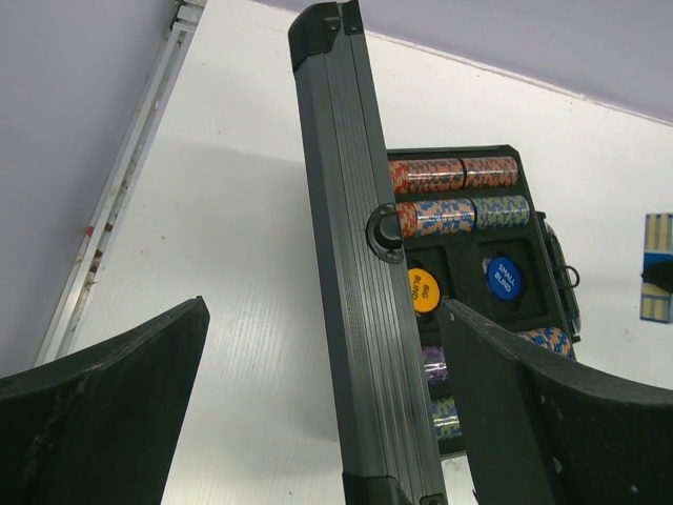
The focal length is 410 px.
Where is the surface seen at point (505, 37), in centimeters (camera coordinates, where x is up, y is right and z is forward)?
(30.4, 22.9, 56.2)

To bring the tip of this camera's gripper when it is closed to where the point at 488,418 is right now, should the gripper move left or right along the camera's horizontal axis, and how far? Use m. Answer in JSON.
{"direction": "right", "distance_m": 0.043}

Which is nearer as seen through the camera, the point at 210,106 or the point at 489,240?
the point at 489,240

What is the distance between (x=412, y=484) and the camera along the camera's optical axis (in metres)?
0.193

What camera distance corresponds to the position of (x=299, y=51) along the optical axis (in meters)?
0.263

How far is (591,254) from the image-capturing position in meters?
0.544

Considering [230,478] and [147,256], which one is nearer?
[230,478]

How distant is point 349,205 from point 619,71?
1.886 ft

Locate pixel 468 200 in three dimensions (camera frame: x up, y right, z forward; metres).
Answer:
(0.064, 0.145, 0.462)

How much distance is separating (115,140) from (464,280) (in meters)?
0.445

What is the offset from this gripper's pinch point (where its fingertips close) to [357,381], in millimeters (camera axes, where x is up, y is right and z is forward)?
(-42, 15, 52)

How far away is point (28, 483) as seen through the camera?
0.219ft

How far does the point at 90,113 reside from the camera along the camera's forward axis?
44.3 centimetres

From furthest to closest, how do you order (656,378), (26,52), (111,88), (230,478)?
(656,378) > (111,88) > (230,478) > (26,52)

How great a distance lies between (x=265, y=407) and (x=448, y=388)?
7.38 inches

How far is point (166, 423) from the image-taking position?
0.379 ft

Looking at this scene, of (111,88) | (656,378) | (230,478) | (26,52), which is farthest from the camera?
(656,378)

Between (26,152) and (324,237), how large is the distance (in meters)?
0.317

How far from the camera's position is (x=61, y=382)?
0.076 meters

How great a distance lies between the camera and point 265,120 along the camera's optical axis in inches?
20.52

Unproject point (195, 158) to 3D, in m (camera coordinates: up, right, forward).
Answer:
(0.119, -0.173, 0.492)

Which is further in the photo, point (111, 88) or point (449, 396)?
point (111, 88)

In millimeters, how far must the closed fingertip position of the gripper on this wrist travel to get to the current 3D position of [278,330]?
313

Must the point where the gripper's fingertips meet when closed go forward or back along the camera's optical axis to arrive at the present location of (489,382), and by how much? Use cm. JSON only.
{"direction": "back", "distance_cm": 4.9}

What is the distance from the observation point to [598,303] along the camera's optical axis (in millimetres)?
526

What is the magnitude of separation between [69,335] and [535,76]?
0.704 metres

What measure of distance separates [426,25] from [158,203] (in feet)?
1.415
